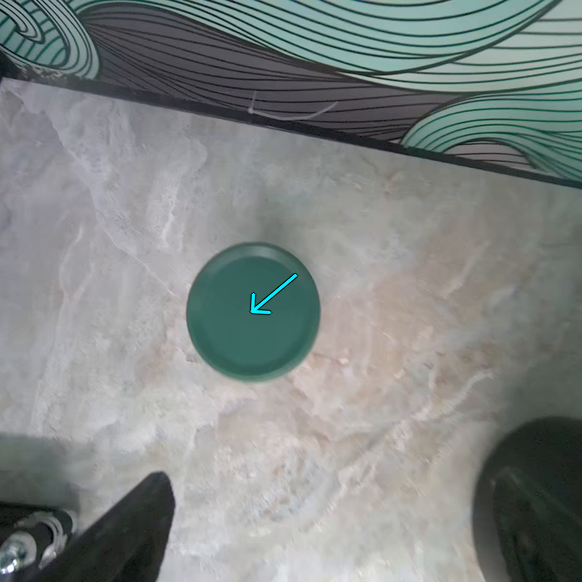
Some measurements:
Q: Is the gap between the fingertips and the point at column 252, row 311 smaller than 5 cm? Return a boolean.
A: false
